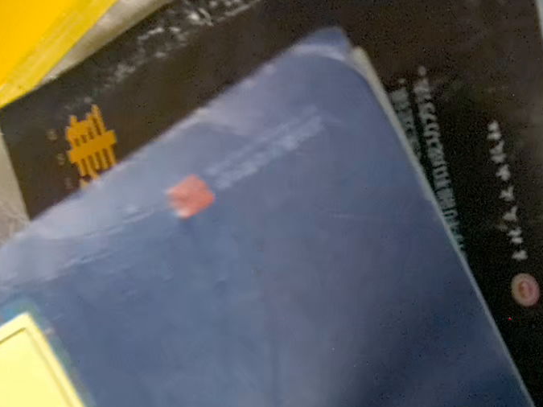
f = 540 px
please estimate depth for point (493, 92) 0.095 meters
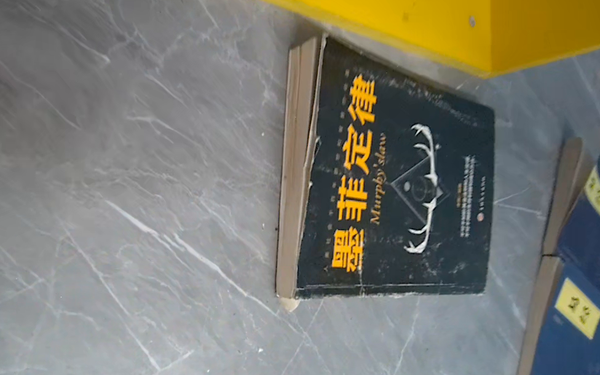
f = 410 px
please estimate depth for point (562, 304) 0.476 meters
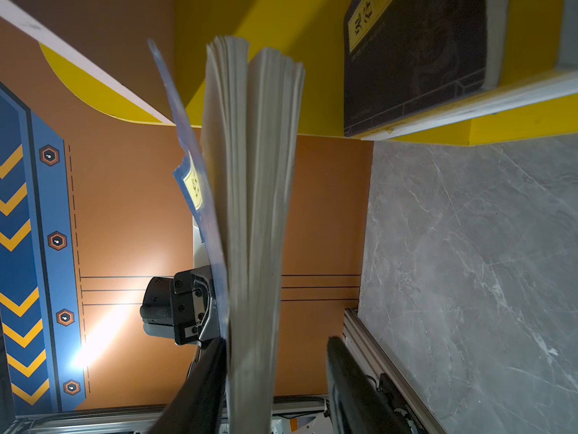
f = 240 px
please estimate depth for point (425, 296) 0.438 meters
